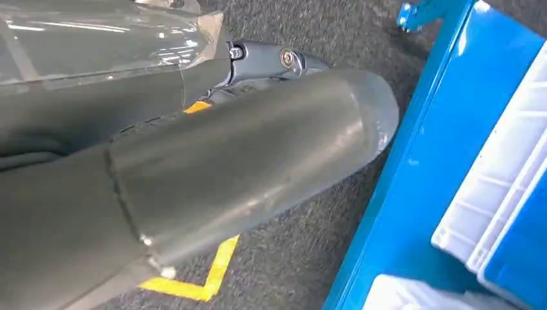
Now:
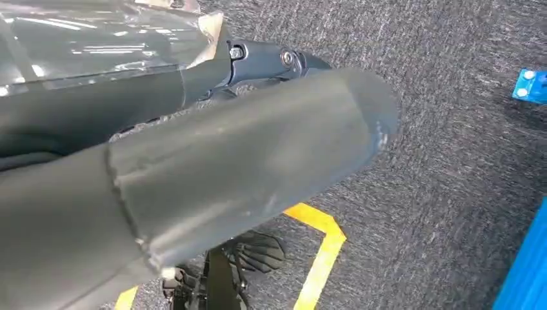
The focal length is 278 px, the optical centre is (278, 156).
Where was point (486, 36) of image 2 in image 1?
out of view
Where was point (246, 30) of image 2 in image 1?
out of view
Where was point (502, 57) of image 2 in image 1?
out of view
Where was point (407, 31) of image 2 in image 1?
out of view
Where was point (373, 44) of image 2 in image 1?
out of view
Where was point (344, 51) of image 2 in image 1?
out of view
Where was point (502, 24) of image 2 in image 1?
out of view
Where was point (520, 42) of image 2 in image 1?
out of view
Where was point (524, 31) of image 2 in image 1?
out of view
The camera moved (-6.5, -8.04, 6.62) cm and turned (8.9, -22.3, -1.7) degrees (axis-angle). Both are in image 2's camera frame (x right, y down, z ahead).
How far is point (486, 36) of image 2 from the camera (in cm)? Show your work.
Same point in image 1: out of view, so can't triangulate
Estimated depth ≈ 19.0 cm
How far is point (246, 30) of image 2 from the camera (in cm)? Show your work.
Same point in image 1: out of view, so can't triangulate
Estimated depth ≈ 21.0 cm
